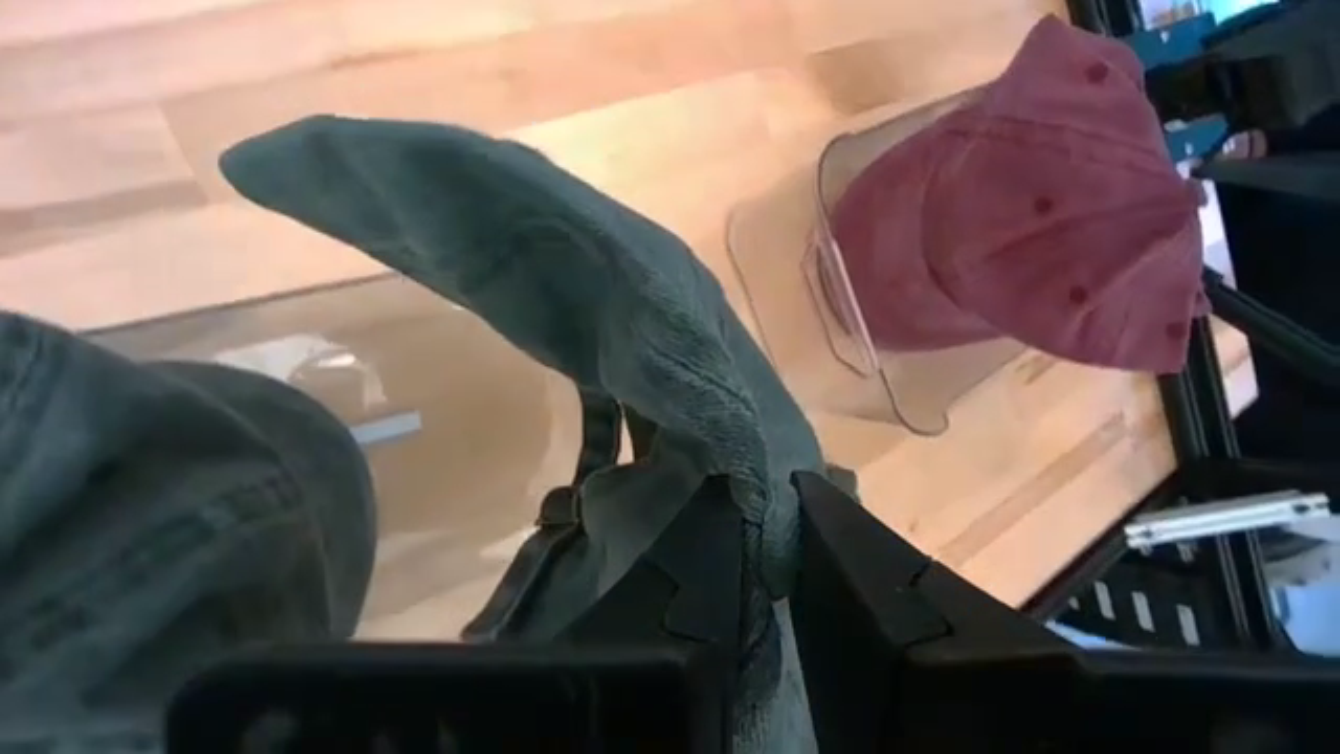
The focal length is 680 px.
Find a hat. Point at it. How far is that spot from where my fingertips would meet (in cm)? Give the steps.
Where the fingertips would meet: pixel (739, 503), depth: about 11.0 cm
Hat: pixel (1016, 227), depth: about 36.6 cm
Forward = object depth - fingertip depth = 36.6 - 11.0 = 25.6 cm
Right of the fingertips: about 17.5 cm
Down from the fingertips: about -10.4 cm
Distance = sqrt(forward^2 + right^2 + down^2) = sqrt(25.6^2 + 17.5^2 + (-10.4)^2) = 32.7 cm
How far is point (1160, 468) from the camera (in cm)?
71.5
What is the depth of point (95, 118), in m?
0.284
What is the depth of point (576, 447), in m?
0.391
